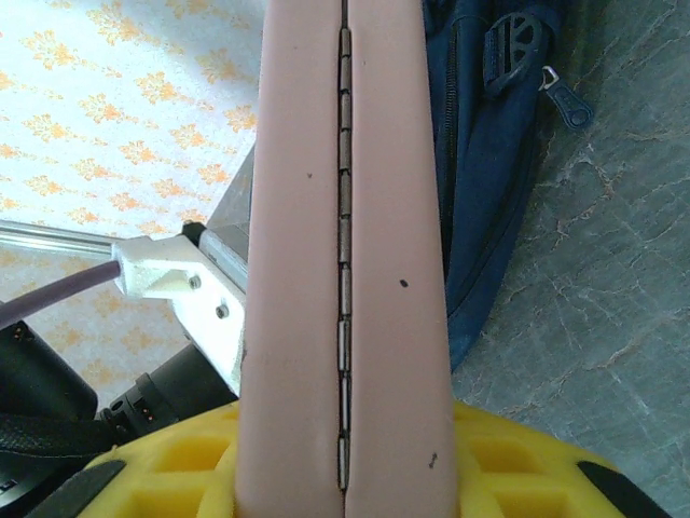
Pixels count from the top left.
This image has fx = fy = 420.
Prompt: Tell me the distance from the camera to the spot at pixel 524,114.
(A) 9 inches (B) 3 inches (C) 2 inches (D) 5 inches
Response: (A)

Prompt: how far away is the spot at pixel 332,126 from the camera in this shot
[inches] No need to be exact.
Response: 3 inches

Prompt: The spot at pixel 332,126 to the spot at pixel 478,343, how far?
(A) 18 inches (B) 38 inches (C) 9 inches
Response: (C)

